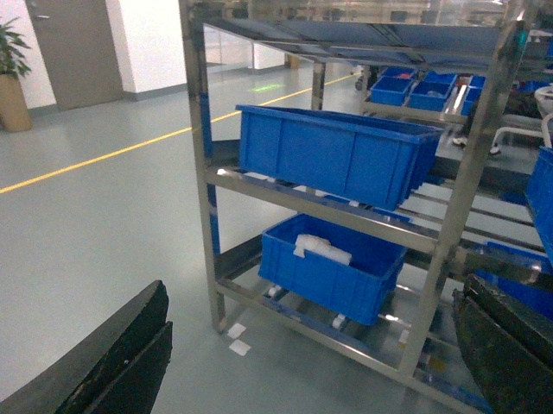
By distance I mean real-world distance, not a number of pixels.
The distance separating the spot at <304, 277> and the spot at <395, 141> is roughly 53.5cm.
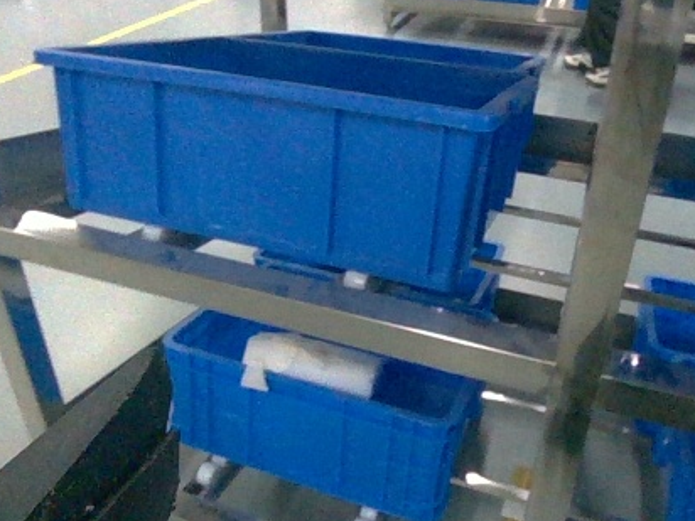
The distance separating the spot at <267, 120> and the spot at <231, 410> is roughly 47.4cm.
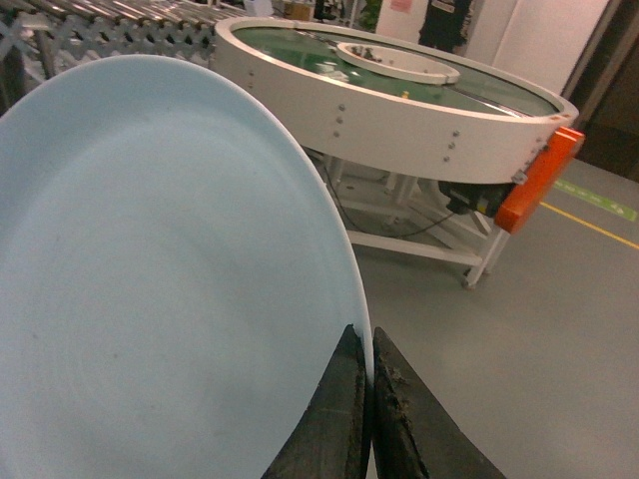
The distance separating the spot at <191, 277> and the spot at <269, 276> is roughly 3.0cm.
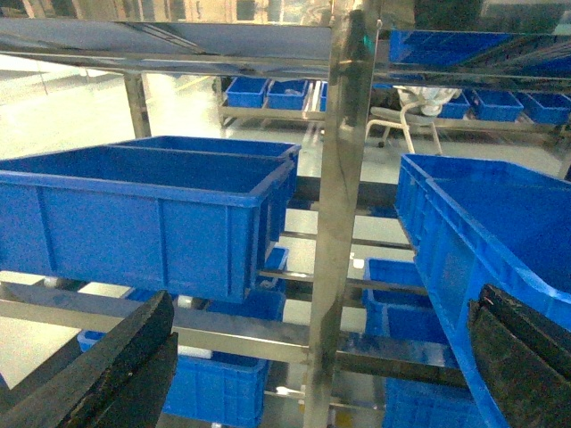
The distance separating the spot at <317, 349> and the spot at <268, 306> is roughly 56.3cm.
